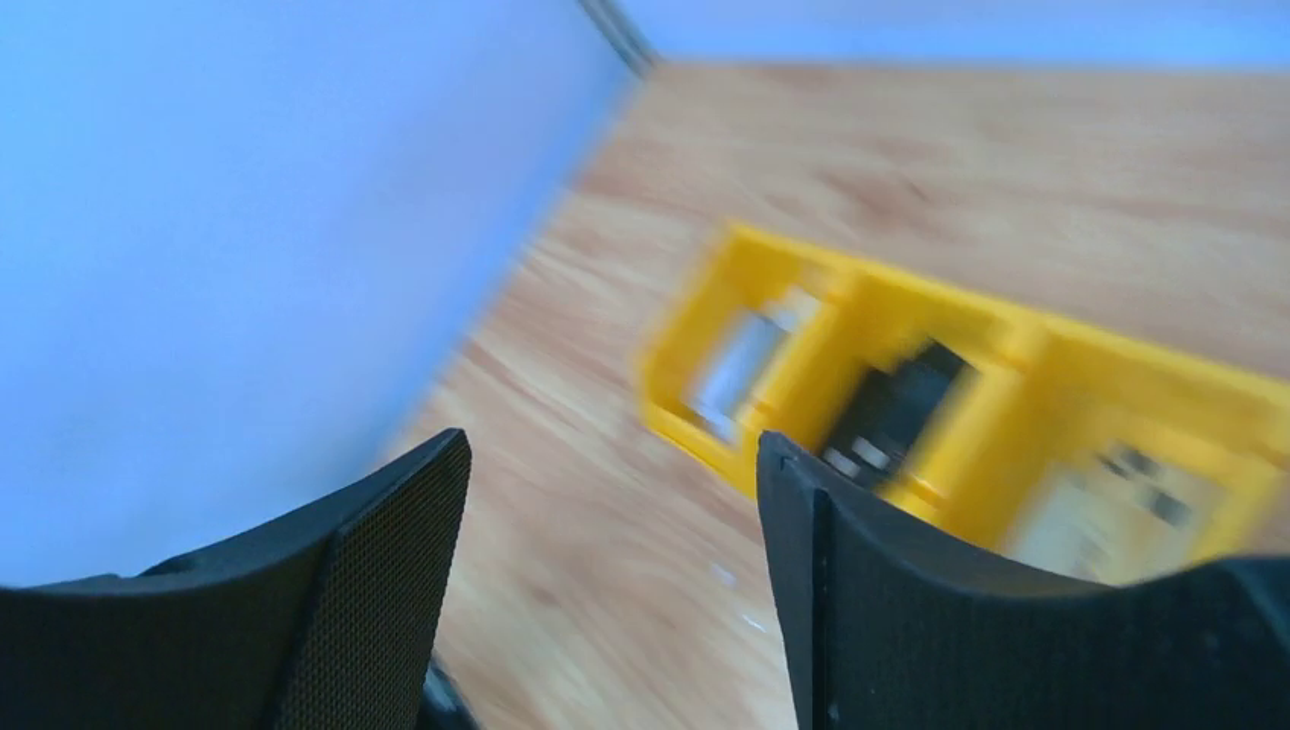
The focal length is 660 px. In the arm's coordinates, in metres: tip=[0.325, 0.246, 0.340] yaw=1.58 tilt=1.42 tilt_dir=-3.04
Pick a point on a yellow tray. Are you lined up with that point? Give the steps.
Yellow tray: pixel (1068, 388)
Spot straight below the gripper: (916, 631)
Gap right in the picture ≈ 0.115 m
Gap up in the picture ≈ 0.123 m
Picture right, in the arm's axes = (cos(yaw), sin(yaw)) = (cos(1.58), sin(1.58)) = (-0.009, 1.000)
Picture up, in the arm's axes = (-sin(yaw), cos(yaw)) = (-1.000, -0.009)
Move = gap right × picture right + gap up × picture up = 0.115 × (-0.009, 1.000) + 0.123 × (-1.000, -0.009) = (-0.124, 0.114) m
Target = tip + move = (0.325, 0.246) + (-0.124, 0.114) = (0.201, 0.360) m
Length of the move = √((-0.124)² + 0.114²) = 0.168 m
Lined up (within 0.02 m)? 0.168 ≥ 0.02, so no
